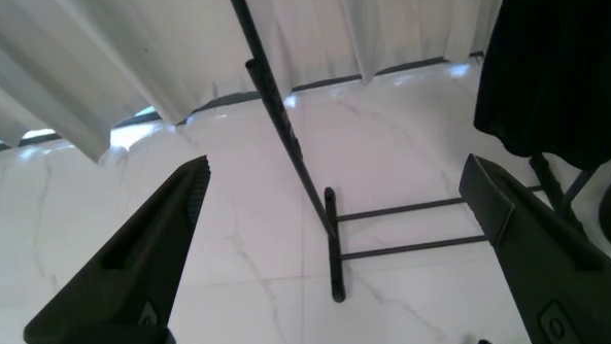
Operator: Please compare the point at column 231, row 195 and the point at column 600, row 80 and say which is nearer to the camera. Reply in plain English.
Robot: Closer: the point at column 600, row 80
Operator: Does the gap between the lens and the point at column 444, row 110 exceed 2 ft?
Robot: yes
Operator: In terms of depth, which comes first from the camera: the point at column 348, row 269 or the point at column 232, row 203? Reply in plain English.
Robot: The point at column 348, row 269 sits closer.
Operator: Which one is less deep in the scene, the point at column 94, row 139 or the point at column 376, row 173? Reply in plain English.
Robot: The point at column 376, row 173.
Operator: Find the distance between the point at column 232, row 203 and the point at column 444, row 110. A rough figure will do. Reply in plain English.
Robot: Just about 3 ft.
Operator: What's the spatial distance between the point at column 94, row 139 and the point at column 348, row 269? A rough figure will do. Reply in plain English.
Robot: Estimated: 5 ft.
